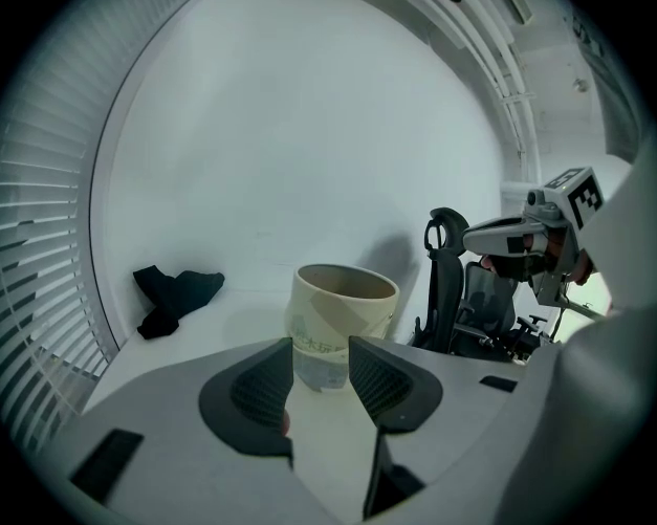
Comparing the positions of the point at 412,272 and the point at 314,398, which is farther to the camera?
the point at 412,272

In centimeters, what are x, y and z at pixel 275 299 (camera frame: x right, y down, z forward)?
(-17.9, 12.4, 50.9)

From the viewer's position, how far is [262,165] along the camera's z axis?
42.3 centimetres

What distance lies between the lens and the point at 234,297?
1.495 ft

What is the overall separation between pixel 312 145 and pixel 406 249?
2.136 ft

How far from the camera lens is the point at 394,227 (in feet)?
2.318

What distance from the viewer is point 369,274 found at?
327mm

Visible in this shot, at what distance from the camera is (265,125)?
1.261ft

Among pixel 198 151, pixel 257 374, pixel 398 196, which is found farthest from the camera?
pixel 398 196

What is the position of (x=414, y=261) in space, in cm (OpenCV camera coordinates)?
(48.8, -0.4, 83.5)

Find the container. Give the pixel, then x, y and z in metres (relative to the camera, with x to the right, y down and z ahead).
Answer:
(343,318), at (0.018, 0.068, 0.186)

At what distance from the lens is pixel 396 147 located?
595 millimetres

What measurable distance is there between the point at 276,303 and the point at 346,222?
38.8 cm

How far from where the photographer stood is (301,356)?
0.219 meters

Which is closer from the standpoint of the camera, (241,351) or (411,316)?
(241,351)

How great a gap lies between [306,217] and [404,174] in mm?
528

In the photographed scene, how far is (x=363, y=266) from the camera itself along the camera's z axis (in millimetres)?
689

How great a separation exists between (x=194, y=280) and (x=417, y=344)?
0.890 meters
